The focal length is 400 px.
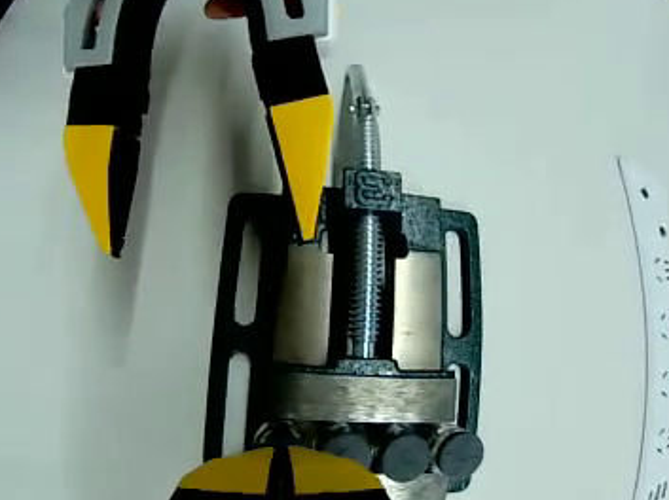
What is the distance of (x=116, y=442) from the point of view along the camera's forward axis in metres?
0.169

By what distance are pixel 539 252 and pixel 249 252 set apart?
0.566 ft

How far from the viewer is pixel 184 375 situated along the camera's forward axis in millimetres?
185

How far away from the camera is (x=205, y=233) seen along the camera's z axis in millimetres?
207

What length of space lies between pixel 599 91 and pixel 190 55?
33.9 cm

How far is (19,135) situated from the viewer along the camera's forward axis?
0.704ft

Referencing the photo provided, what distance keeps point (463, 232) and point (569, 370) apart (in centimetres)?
10.9

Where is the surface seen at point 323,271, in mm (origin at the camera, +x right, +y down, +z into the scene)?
(-5, 10, 181)

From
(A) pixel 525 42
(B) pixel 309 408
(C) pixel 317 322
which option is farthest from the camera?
(A) pixel 525 42

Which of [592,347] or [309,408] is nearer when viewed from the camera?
[309,408]

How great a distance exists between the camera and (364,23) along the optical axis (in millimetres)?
265

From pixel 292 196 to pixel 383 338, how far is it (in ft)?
0.252

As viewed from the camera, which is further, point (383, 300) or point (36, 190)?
point (36, 190)

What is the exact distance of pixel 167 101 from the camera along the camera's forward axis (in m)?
0.230

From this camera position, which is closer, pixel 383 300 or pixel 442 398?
pixel 442 398

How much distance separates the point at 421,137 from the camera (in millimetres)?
238

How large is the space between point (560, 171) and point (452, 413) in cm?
18.8

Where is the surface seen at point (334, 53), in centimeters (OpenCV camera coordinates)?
(0.3, -13.5, 25.2)

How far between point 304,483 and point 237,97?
0.222 metres

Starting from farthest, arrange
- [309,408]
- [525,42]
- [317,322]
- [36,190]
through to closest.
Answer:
[525,42], [36,190], [317,322], [309,408]

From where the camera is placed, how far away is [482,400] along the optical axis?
196mm

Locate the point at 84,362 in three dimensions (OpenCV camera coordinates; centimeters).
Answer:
(-13.3, 6.1, 17.9)

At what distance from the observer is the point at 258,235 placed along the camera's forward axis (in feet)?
0.685
